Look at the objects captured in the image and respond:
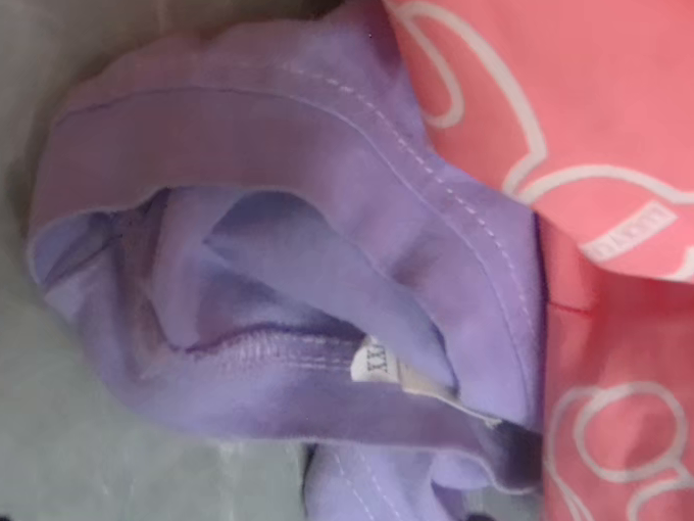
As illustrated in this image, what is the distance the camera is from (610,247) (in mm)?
112

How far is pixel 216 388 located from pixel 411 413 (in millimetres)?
45

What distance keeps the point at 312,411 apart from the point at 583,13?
9.3 cm

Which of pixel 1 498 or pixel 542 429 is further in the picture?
pixel 542 429

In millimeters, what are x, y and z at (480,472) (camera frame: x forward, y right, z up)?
(175, 29, -45)

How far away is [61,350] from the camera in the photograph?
0.13m

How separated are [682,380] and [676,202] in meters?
0.05

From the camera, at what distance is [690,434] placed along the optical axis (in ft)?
0.46

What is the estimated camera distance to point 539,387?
6.64 inches

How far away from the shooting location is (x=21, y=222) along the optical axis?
0.393 feet

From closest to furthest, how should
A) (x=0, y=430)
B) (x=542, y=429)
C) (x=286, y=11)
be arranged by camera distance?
(x=0, y=430) < (x=286, y=11) < (x=542, y=429)

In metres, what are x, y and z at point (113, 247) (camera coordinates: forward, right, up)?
(0.117, -0.042, 0.002)

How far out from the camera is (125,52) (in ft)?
0.42

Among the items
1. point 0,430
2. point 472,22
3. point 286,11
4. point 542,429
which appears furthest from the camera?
point 542,429

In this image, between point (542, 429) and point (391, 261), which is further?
point (542, 429)

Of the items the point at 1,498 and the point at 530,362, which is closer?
the point at 1,498

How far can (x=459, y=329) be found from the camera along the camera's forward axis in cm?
14.9

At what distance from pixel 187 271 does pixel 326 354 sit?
4.6cm

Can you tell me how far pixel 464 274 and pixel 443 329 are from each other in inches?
0.45

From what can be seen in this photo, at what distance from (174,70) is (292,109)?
0.86 inches

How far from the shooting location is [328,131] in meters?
0.12

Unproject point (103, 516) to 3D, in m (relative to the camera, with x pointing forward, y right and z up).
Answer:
(0.141, -0.051, -0.048)

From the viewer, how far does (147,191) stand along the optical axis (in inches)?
4.28
